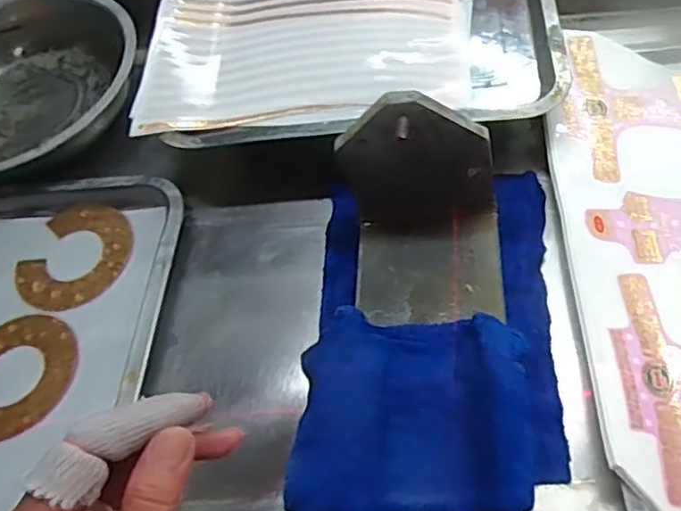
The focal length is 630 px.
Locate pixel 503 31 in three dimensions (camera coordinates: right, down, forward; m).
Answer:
(0.131, -0.181, 0.483)

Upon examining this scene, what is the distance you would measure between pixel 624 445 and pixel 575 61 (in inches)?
11.88

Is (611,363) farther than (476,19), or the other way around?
(476,19)

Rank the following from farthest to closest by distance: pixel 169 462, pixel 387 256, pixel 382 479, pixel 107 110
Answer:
1. pixel 107 110
2. pixel 387 256
3. pixel 382 479
4. pixel 169 462

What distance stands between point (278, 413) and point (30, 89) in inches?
15.01

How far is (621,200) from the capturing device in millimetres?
421

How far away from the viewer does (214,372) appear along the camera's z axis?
464mm

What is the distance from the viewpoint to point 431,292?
1.407ft

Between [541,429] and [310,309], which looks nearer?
[541,429]

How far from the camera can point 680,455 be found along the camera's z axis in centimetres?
34.0

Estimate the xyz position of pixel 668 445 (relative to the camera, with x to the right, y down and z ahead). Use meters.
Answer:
(0.187, 0.110, 0.342)

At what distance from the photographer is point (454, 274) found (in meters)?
0.431

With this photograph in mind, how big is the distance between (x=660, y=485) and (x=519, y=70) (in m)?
0.299

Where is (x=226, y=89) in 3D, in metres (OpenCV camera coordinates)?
(-0.079, -0.121, 0.476)

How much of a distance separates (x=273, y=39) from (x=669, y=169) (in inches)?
12.76

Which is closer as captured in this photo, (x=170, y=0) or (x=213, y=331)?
(x=213, y=331)

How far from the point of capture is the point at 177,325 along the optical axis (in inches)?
19.11

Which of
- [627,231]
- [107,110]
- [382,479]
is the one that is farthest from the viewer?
[107,110]

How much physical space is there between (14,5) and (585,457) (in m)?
0.636

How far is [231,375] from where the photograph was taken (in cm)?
46.0

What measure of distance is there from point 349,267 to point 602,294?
6.99 inches

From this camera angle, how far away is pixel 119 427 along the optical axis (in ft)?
0.971

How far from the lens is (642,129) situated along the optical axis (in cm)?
45.0
